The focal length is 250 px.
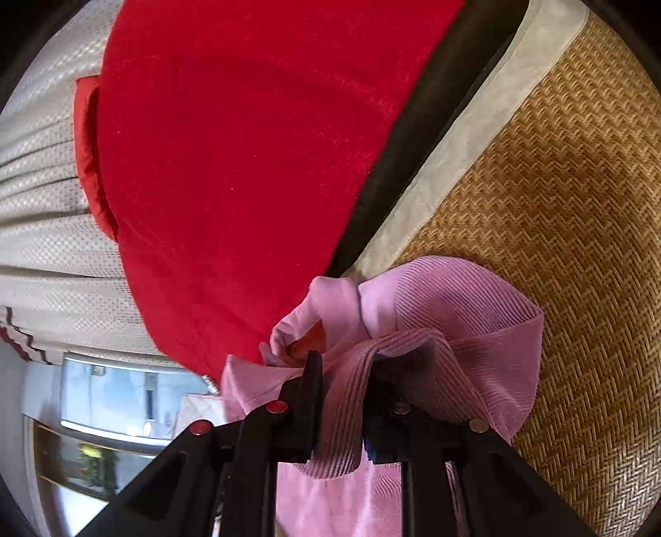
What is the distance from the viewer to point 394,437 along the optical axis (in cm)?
7.2

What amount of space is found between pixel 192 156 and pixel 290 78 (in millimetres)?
197

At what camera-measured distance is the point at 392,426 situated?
0.246 feet

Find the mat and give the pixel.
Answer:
(570, 231)

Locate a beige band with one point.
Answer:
(467, 136)

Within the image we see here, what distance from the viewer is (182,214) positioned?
38.4 centimetres

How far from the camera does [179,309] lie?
60.4cm

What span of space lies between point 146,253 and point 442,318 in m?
0.63

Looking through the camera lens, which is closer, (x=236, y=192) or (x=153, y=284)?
(x=236, y=192)

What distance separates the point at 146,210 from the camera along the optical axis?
15.61 inches

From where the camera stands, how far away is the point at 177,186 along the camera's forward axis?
34.7 cm

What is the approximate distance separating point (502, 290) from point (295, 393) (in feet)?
0.35

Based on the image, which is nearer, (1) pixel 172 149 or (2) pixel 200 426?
(2) pixel 200 426

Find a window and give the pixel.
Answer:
(124, 393)

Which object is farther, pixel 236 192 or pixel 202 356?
pixel 202 356

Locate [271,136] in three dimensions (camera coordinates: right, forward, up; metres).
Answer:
(-0.074, 0.251, 0.173)

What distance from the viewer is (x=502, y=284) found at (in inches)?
4.27

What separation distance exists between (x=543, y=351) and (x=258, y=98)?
1.093 feet

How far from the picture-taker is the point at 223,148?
282 millimetres

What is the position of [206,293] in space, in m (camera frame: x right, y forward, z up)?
(-0.282, 0.510, -0.011)
